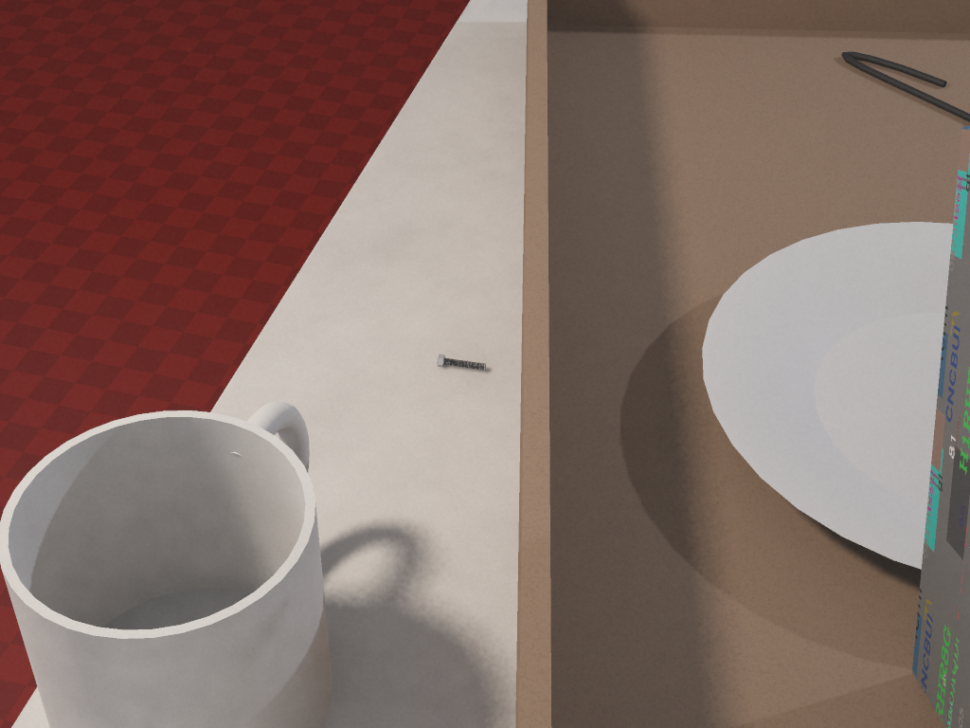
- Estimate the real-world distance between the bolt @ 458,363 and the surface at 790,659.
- Approximately 190 mm
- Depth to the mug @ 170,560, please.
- Approximately 501 mm
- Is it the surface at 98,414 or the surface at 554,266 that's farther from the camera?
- The surface at 98,414
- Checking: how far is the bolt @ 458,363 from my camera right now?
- Approximately 608 mm
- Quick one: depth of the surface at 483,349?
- Approximately 620 mm
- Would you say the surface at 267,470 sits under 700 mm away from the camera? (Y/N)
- Y
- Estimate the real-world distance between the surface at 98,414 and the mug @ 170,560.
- Approximately 1157 mm
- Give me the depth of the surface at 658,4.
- Approximately 825 mm
